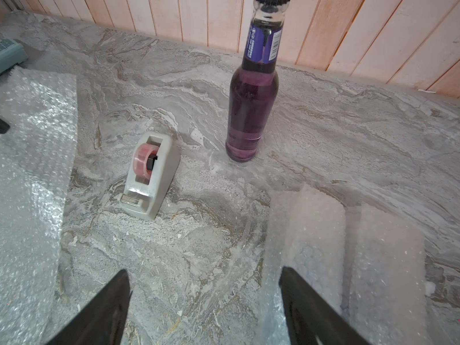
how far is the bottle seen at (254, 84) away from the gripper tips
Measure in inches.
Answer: Approx. 6.7 in.
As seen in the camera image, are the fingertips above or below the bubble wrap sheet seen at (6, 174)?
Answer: Below.
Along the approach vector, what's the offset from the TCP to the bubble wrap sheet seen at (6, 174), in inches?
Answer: Approx. 9.3 in.
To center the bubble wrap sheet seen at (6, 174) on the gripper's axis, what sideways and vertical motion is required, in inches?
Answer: 14.0 in left / 2.8 in down.
